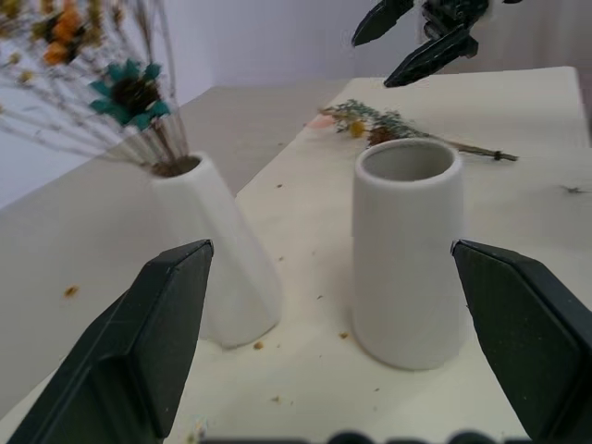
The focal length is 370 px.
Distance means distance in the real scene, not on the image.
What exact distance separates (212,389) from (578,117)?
0.550 m

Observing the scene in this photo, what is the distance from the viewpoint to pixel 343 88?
757 mm

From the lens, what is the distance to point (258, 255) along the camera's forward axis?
0.258m

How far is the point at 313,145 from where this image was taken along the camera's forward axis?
54.9 cm

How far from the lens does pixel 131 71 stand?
0.624 ft

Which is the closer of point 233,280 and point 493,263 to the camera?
point 493,263

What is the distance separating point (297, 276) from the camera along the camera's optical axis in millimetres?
325

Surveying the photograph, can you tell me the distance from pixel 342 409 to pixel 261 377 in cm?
6.0

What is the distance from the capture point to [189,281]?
3.27 inches

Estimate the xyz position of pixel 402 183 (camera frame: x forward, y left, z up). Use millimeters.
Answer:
(174, -50, 20)

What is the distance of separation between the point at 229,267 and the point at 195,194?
0.054 meters

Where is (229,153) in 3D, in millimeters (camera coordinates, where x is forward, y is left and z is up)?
(584, 109, 115)

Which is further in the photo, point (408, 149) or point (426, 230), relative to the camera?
point (408, 149)

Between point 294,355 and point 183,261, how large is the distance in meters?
0.199

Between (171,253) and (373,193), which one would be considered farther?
(373,193)

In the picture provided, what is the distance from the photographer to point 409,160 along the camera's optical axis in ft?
0.703

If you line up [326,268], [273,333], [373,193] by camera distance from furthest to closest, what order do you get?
[326,268] > [273,333] > [373,193]

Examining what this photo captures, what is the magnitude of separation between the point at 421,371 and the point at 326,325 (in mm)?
74

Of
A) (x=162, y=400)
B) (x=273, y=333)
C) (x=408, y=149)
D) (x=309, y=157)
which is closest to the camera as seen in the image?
(x=162, y=400)

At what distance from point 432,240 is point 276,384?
142mm

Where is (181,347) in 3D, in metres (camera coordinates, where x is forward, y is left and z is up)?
(0.077, 0.025, -0.026)

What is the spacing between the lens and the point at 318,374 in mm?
245

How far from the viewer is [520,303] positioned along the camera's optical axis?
7.1 cm
